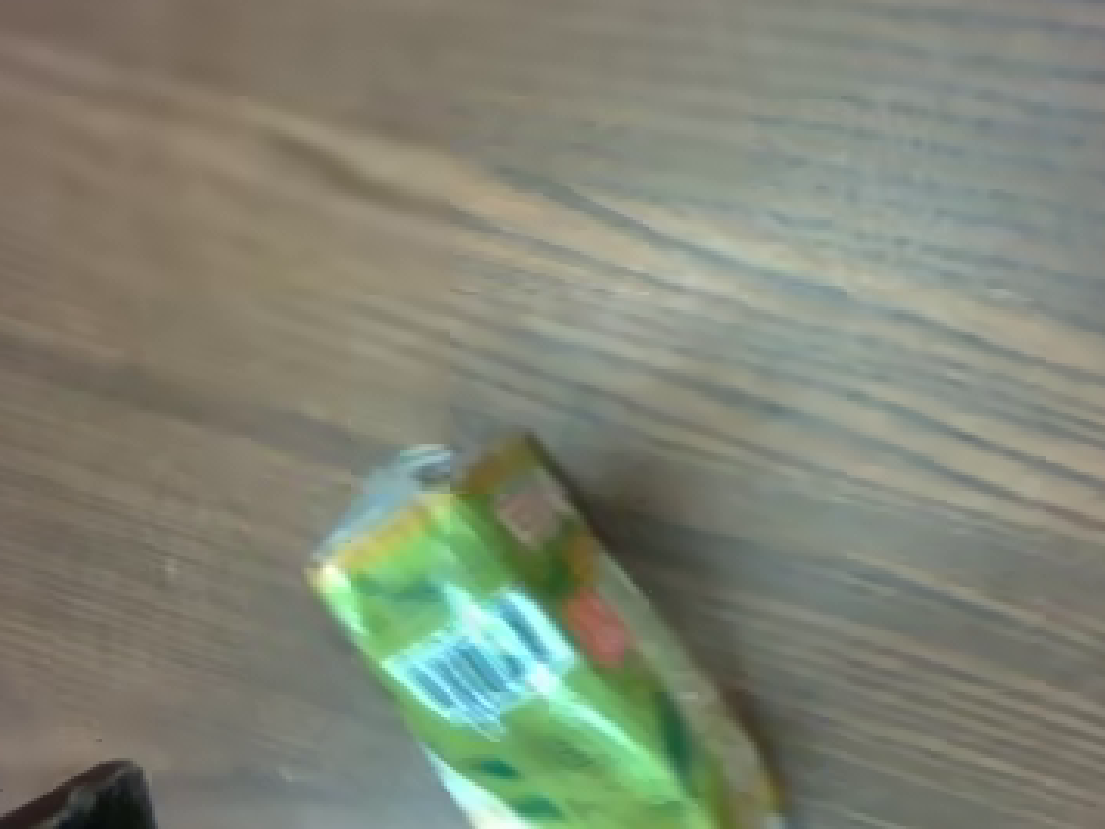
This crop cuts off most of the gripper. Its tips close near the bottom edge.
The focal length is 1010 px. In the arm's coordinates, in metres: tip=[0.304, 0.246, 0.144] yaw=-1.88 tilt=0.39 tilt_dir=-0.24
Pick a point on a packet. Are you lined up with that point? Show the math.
Packet: pixel (557, 712)
Where the gripper would land: (661, 567)
Error right in the image ≈ -0.019 m
Error up in the image ≈ -0.020 m
Image right, in the arm's axes = (cos(yaw), sin(yaw)) = (cos(-1.88), sin(-1.88)) = (-0.304, -0.953)
Image up, in the arm's axes = (-sin(yaw), cos(yaw)) = (0.953, -0.304)
Move = error right · image right + error up · image up = -0.019 · (-0.304, -0.953) + (-0.020) · (0.953, -0.304) = (-0.013, 0.024) m
New position = tip + move = (0.304, 0.246) + (-0.013, 0.024) = (0.291, 0.270) m
Length of the move = √((-0.013)² + 0.024²) = 0.027 m
Lined up (within 0.02 m)? 0.027 ≥ 0.02, so no
